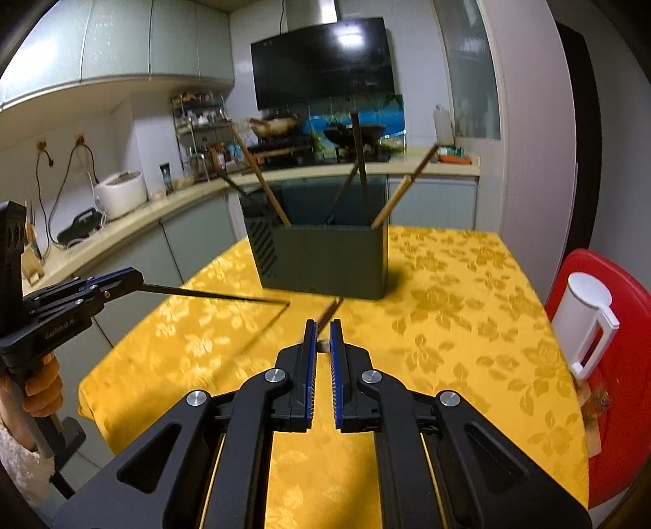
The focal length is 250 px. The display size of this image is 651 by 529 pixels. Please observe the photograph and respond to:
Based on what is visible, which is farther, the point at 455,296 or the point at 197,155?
the point at 197,155

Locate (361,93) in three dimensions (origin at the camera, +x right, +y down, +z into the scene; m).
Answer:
(0.215, -0.972, 1.146)

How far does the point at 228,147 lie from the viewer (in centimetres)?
147.7

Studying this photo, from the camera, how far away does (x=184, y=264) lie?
96.9 cm

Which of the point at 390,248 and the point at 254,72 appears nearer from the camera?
the point at 390,248

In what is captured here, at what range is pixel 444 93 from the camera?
3.588 ft

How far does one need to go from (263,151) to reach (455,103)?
3.658 feet

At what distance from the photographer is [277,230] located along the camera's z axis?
0.358m

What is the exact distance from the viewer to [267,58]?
3.704 feet

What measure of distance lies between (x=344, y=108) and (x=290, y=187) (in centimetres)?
130.1

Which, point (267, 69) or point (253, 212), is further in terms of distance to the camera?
point (267, 69)

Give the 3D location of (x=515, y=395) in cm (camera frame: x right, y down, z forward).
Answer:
(20.2, 13.5, 17.9)

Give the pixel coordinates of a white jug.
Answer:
[586,326]

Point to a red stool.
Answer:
[623, 366]

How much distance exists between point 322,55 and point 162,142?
1056 mm

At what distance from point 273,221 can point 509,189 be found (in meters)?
0.719

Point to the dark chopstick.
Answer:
[216, 295]

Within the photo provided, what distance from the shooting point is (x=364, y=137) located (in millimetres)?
1083

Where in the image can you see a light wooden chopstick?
[328, 313]

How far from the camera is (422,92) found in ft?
3.732

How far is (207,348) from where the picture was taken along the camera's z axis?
1.012 ft
